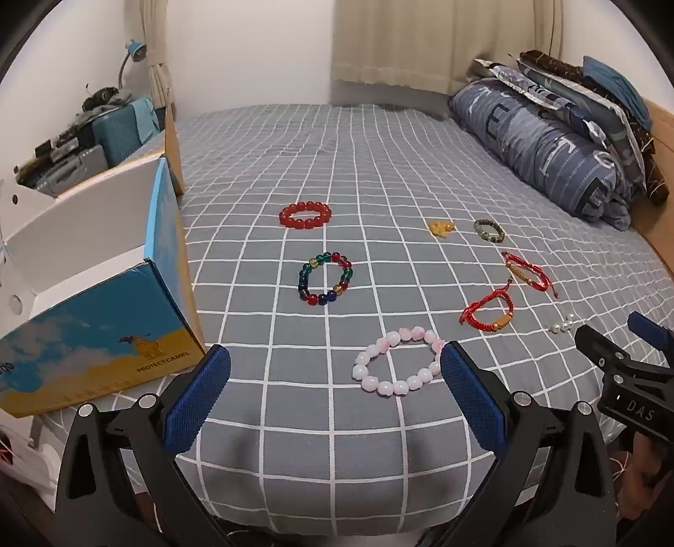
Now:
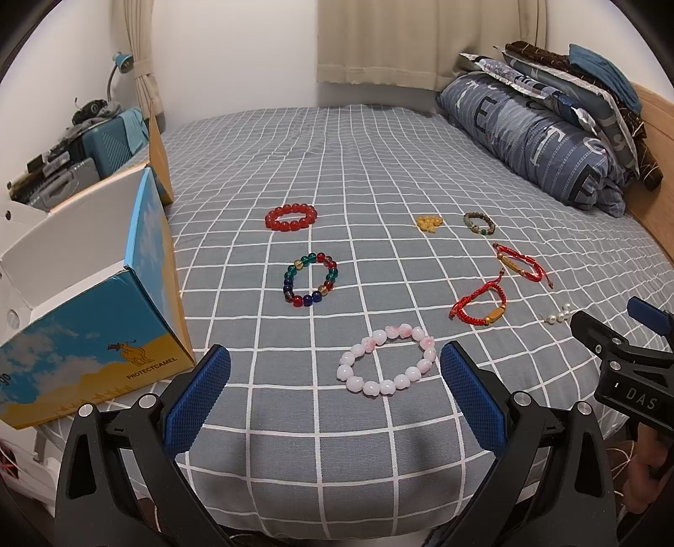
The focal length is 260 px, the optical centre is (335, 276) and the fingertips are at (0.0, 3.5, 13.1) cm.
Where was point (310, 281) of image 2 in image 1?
[325, 280]
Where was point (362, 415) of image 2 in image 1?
[376, 414]
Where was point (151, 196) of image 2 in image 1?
[166, 187]
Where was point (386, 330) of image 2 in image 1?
[400, 331]
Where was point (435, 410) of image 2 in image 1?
[445, 411]
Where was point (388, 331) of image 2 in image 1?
[402, 333]
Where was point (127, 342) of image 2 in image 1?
[140, 335]
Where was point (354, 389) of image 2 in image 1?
[369, 389]
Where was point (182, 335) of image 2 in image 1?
[196, 330]
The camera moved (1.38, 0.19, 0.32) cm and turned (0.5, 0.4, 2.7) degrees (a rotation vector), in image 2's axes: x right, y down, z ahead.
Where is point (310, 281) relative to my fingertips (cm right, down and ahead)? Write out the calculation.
Match in image 1: (325, 280)
Lens distortion: small
Without the rotation = (325, 280) rotated by (-0.5, -0.4, -2.7) degrees = (323, 283)
Disparity in x = 323 − 310 = 13 px
Pixels from centre = 323 − 335 = -12 px
Depth = (focal length × move right − pixels from centre × move ahead) ÷ disparity = (260 × 1.38 − (-12) × 0.32) ÷ 13 = (358.8 − (-3.84)) ÷ 13 = 362.64 ÷ 13 = 27.9 cm
Right of the camera = (x − centre x) × depth ÷ focal length = (310 − 335) × 27.9 ÷ 260 = -2.7 cm
Down from the camera = (y − centre y) × depth ÷ focal length = (281 − 276) × 27.9 ÷ 260 = 0.5 cm
From the fingertips = (right, down, depth) − fingertips = (-2.7, 0.5, 27.9) − (0.0, 3.5, 13.1) = (-2.7, -3.0, 14.8) cm
Between the fingers? no
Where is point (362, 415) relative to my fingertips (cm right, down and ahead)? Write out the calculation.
Match in image 1: (376, 414)
Lens distortion: too large to triangulate
Estimated depth ≈ 16.1 cm
Right of the camera ≈ 1.9 cm
Down from the camera ≈ 9.7 cm
From the fingertips = (right, down, depth) − fingertips = (1.9, 9.7, 16.1) − (0.0, 3.5, 13.1) = (1.9, 6.2, 3.0) cm
Between the fingers? no
